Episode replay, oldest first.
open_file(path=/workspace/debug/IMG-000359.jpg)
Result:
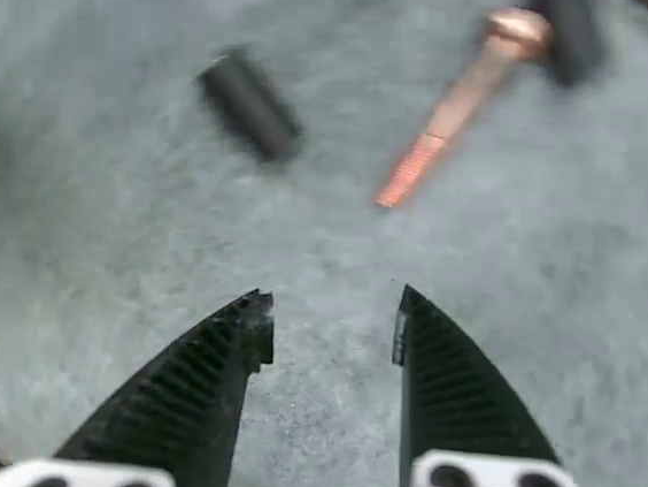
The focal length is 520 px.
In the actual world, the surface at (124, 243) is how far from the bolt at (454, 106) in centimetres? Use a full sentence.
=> As the crow flies, the surface at (124, 243) to the bolt at (454, 106) is 12.4 centimetres.
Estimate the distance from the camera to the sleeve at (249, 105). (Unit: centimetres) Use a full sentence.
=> The scene depth at the sleeve at (249, 105) is 16.7 centimetres.
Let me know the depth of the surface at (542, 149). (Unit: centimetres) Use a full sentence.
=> The surface at (542, 149) has a depth from the camera of 18.2 centimetres.
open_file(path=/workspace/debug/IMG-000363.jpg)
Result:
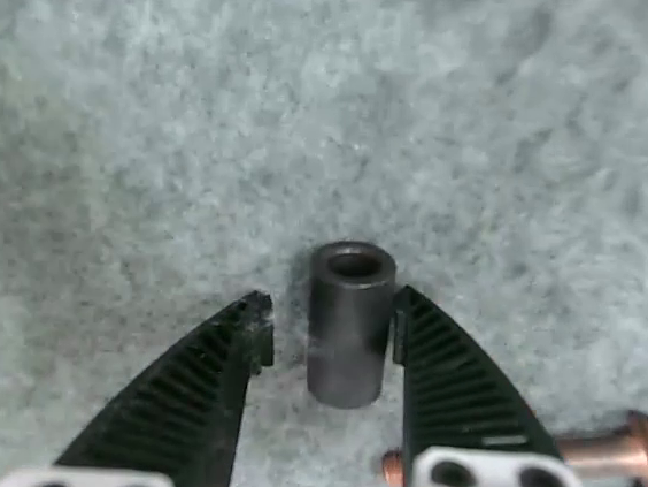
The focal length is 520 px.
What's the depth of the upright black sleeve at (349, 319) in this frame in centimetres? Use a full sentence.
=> The camera is separated from the upright black sleeve at (349, 319) by 10.6 centimetres.
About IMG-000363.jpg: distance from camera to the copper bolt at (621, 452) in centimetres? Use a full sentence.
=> The picture puts the copper bolt at (621, 452) at a depth of 13.2 centimetres.
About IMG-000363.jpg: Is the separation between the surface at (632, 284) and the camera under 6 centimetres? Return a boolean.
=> false
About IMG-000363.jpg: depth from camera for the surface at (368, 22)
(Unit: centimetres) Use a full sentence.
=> From the lens, the surface at (368, 22) is about 9.2 centimetres away.
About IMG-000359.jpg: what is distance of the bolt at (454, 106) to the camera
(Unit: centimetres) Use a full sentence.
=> Looking through the camera, the bolt at (454, 106) is about 17.4 centimetres away.
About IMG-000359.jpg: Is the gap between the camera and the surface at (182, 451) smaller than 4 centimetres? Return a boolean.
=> false
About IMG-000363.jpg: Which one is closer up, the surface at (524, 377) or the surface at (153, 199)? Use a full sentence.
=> Between the surface at (153, 199) and the surface at (524, 377), the nearer to the camera turns out to be the surface at (153, 199).
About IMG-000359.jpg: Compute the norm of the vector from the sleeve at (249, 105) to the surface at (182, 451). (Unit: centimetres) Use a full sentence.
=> From the sleeve at (249, 105) to the surface at (182, 451) it is 11.3 centimetres.
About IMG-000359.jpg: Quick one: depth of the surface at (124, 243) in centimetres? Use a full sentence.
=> The surface at (124, 243) sits 18.4 centimetres from the camera.
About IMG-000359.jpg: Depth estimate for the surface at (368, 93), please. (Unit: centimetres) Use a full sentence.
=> The distance between the lens and the surface at (368, 93) is 17.1 centimetres.
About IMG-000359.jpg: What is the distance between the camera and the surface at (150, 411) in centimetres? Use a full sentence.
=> The surface at (150, 411) has a depth from the camera of 9.1 centimetres.
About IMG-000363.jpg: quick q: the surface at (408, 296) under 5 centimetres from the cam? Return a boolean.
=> false
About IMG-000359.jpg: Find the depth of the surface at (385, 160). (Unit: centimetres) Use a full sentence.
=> Measured from the camera, the surface at (385, 160) is 17.9 centimetres away.
